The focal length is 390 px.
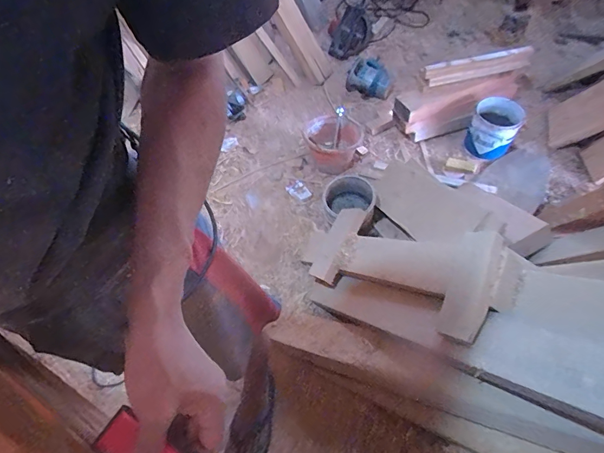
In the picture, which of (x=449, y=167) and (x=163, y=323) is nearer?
(x=163, y=323)

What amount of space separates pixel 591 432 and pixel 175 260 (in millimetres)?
647

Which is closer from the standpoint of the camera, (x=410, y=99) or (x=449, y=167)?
(x=449, y=167)

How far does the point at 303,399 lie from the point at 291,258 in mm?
483

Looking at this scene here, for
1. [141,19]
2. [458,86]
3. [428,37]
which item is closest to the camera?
[141,19]

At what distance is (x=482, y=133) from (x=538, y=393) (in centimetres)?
113.8

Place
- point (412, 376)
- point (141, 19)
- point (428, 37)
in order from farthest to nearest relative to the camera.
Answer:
point (428, 37)
point (412, 376)
point (141, 19)

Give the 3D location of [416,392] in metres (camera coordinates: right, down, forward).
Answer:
(0.245, 0.355, 0.832)

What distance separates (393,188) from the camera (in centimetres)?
150.3

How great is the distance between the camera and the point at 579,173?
4.681ft

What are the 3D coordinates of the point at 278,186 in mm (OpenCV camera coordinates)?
(-97, -165, 1616)

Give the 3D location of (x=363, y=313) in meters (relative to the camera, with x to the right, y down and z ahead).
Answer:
(0.164, 0.233, 1.045)

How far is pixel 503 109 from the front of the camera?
1489mm

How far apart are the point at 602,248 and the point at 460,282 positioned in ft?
1.10

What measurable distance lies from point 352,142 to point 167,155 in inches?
54.01

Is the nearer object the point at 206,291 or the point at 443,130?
the point at 206,291

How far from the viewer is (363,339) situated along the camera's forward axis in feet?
3.23

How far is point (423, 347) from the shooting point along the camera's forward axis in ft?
2.75

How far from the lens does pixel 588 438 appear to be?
1.890ft

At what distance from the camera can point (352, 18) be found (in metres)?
2.10

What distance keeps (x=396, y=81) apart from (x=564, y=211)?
1179 mm

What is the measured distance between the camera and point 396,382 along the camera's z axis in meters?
0.86

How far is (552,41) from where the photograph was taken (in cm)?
175.5
